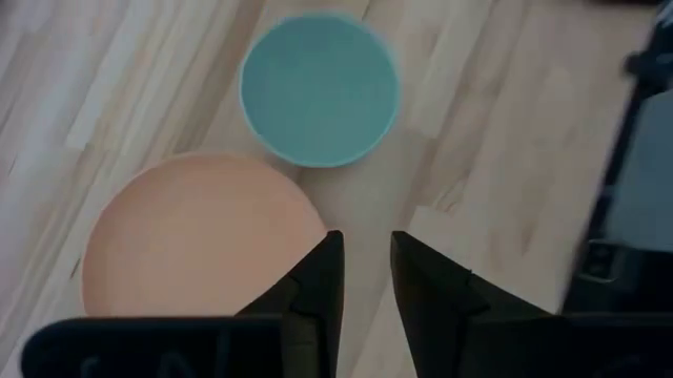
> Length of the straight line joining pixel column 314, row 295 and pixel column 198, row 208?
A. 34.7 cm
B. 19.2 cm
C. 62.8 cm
A
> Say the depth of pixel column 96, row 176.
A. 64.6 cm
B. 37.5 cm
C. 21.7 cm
B
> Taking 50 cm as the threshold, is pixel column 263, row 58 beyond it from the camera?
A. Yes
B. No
B
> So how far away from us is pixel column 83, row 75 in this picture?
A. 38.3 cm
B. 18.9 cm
A
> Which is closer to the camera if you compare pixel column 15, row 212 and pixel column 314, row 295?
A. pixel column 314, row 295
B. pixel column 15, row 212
A
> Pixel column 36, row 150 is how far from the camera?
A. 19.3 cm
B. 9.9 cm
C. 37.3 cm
C
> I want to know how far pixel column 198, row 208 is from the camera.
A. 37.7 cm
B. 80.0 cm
A
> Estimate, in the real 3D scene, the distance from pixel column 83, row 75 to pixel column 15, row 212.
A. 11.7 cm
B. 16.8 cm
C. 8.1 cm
B
